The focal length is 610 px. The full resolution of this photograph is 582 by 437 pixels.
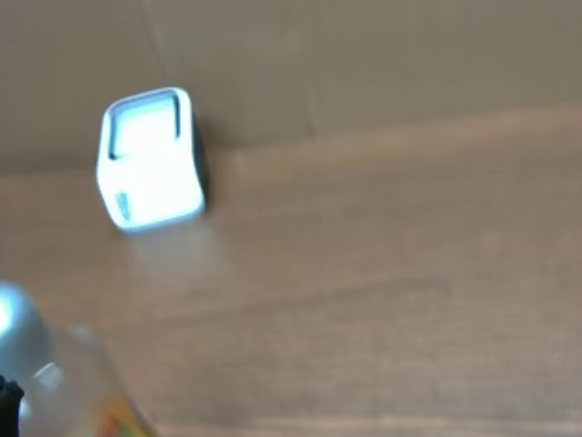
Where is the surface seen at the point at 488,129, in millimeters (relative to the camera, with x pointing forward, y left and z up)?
(571, -193, 87)

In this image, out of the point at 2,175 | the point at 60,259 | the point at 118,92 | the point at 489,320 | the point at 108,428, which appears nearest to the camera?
the point at 108,428

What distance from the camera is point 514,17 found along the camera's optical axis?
544mm

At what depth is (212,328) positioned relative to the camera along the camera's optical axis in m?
0.431

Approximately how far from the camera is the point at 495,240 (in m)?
0.428

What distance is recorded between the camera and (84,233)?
60.4 cm

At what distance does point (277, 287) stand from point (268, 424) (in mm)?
122

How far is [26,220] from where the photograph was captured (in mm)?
664

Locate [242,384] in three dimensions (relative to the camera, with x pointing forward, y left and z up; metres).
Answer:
(0.378, 0.028, -0.101)

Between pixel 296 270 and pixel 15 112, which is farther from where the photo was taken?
pixel 15 112

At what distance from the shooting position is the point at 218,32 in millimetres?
623

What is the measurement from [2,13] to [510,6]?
1.766ft

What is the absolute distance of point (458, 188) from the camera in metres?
0.498

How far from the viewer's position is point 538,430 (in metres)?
0.296

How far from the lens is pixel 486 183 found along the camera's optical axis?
492mm

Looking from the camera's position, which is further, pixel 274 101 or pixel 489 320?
pixel 274 101

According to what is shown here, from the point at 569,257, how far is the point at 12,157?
680 millimetres

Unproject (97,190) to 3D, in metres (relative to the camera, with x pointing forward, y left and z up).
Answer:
(0.685, 0.212, 0.032)

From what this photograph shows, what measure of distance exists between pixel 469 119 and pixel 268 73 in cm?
21.5

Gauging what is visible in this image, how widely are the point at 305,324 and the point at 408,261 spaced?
0.089 meters

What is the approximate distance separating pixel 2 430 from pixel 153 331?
36.0 cm

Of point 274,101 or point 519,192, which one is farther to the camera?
point 274,101

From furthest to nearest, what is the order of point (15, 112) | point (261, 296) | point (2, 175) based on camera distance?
point (2, 175), point (15, 112), point (261, 296)
